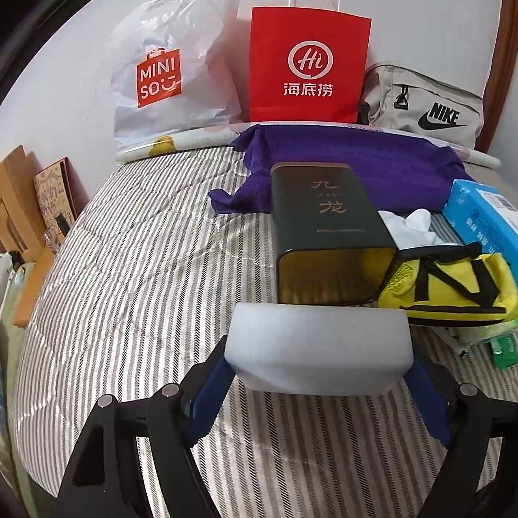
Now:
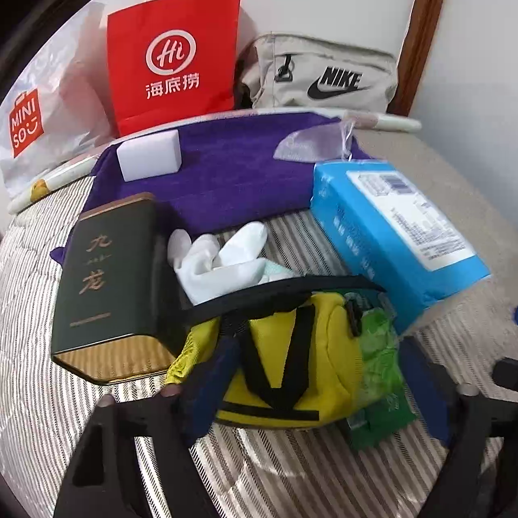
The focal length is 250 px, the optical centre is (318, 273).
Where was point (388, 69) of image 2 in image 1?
[478, 111]
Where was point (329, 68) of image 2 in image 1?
[436, 103]
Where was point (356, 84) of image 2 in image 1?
[455, 121]
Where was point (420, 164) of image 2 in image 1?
[503, 196]
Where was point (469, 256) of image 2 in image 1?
out of view
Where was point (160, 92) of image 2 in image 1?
[296, 92]
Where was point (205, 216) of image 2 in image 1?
[379, 198]
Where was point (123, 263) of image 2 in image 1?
[359, 202]
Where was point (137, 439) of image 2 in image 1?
[321, 360]
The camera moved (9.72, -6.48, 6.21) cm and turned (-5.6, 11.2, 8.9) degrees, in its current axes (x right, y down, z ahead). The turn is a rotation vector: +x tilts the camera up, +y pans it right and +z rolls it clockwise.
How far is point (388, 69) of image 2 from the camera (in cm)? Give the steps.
In image 1: (478, 111)
Lens distortion: too large to triangulate
Depth ≈ 40.3 cm
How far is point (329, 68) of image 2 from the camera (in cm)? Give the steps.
In image 1: (436, 103)
Lens distortion: too large to triangulate
Depth ≈ 35.0 cm
